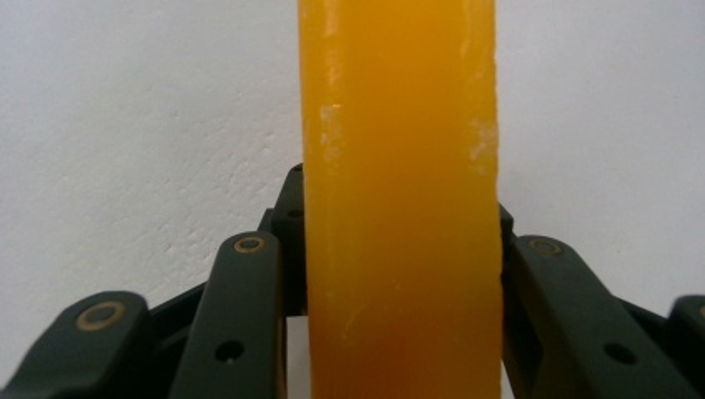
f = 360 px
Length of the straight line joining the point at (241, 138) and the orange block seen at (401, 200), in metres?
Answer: 0.072 m
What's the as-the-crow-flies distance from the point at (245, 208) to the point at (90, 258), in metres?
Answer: 0.056 m
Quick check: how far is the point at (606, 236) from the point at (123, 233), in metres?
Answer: 0.164 m
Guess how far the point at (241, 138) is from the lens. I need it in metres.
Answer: 0.121 m
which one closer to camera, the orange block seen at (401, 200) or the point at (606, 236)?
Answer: the orange block seen at (401, 200)
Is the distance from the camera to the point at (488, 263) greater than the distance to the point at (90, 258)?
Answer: no
